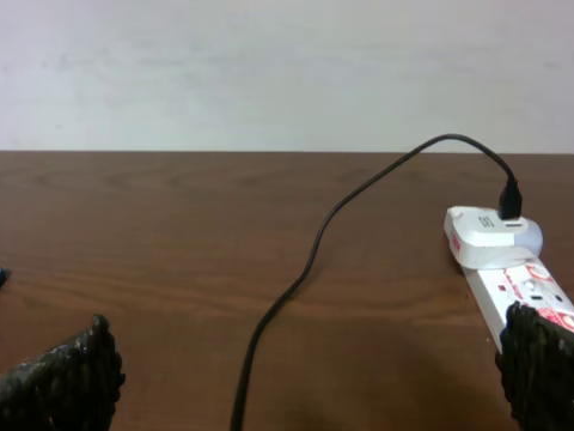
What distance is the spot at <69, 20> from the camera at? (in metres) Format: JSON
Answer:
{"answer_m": 0.559}
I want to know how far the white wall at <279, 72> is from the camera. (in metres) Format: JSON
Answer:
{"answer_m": 0.564}
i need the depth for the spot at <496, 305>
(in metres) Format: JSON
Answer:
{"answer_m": 0.289}
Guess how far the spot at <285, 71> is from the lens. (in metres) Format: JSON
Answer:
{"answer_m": 0.562}
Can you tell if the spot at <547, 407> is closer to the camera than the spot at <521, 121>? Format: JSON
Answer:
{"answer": true}
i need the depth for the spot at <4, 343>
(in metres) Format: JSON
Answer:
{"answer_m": 0.318}
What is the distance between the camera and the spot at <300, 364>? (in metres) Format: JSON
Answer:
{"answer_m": 0.284}
